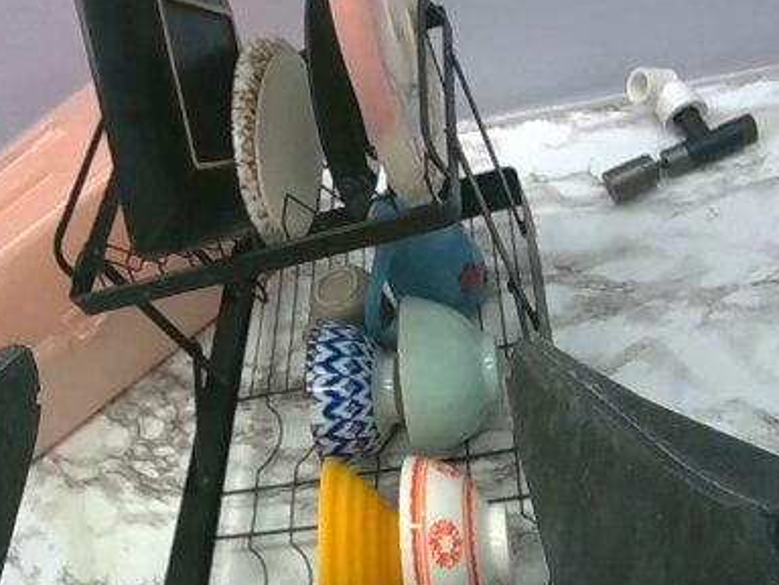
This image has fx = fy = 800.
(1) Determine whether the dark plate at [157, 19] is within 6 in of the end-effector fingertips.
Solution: Nope.
